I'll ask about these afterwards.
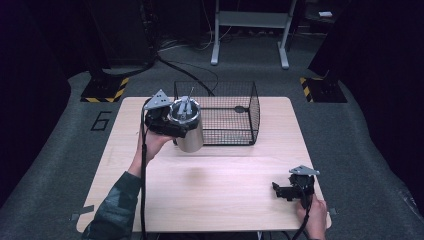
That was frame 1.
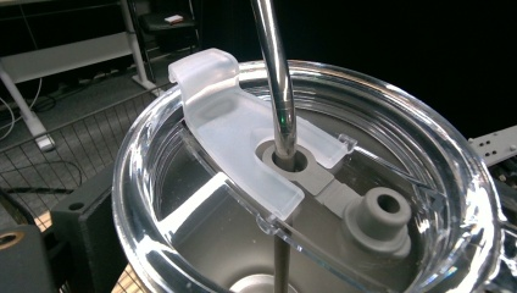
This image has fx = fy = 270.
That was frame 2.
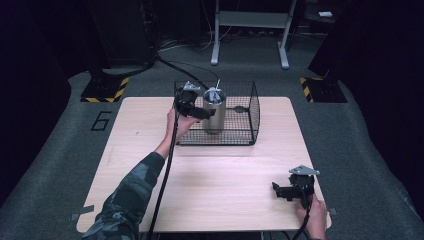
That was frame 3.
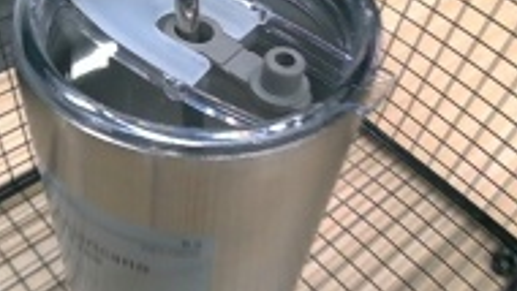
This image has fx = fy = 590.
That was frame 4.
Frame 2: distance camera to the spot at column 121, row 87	6 ft
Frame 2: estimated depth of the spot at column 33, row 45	5 ft
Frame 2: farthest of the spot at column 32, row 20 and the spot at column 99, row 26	the spot at column 99, row 26
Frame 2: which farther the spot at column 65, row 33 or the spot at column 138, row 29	the spot at column 138, row 29
